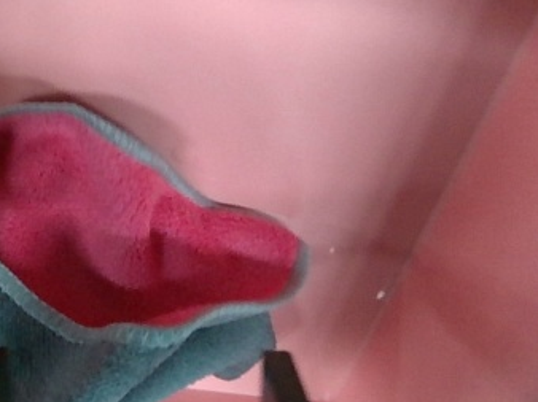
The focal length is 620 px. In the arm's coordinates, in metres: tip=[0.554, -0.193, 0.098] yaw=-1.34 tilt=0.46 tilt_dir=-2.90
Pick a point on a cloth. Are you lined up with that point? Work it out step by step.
Cloth: at (96, 232)
Going straight down, the gripper lands at: (141, 340)
Error right in the image ≈ -0.020 m
Error up in the image ≈ -0.011 m (as if seen from straight overhead; perspective puts the point's pixel above the landing spot)
Image right, in the arm's axes = (cos(yaw), sin(yaw)) = (cos(-1.34), sin(-1.34)) = (0.229, -0.973)
Image up, in the arm's axes = (-sin(yaw), cos(yaw)) = (0.973, 0.229)
Move = error right · image right + error up · image up = -0.020 · (0.229, -0.973) + (-0.011) · (0.973, 0.229) = (-0.015, 0.017) m
New position = tip + move = (0.554, -0.193) + (-0.015, 0.017) = (0.539, -0.176) m
Distance to move = √((-0.015)² + 0.017²) = 0.023 m
Lined up (within 0.02 m)? 0.023 ≥ 0.02, so no
